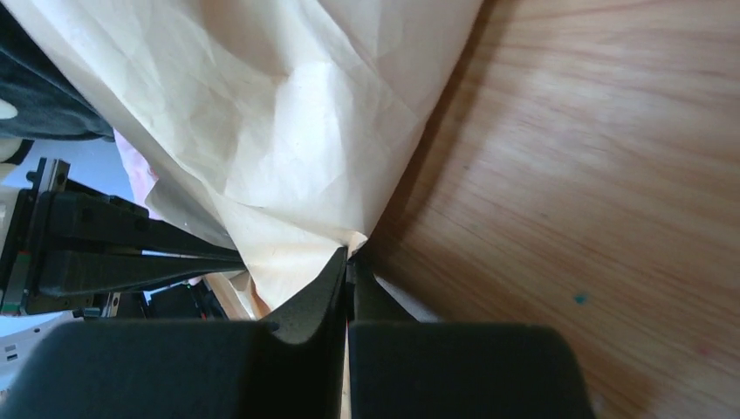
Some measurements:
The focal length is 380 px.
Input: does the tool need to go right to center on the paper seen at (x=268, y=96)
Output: No
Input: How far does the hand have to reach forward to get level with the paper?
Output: It's 3.7 centimetres.
